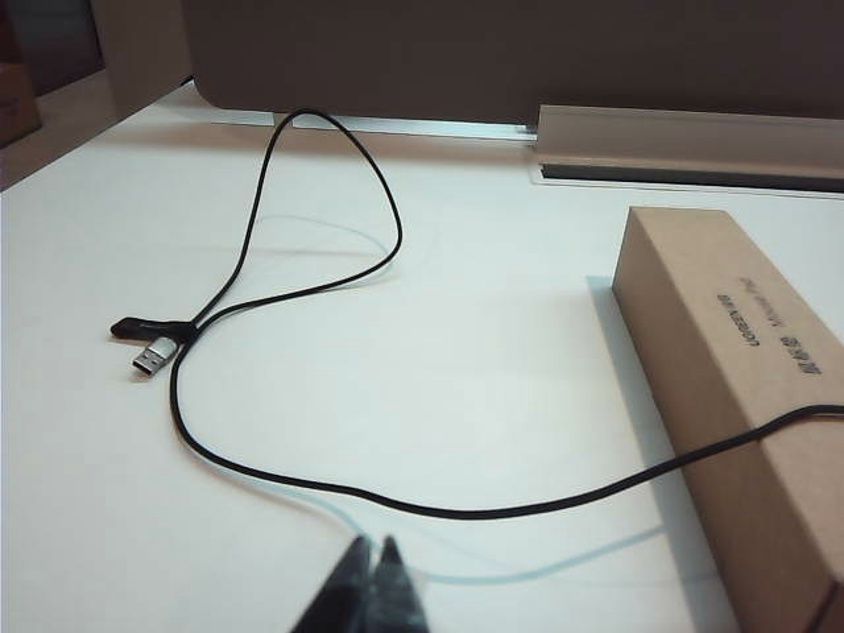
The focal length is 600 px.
**Question:** If the gripper were to line up with the cardboard box seen at (736, 352), would it shift left or right?
**Answer:** Right.

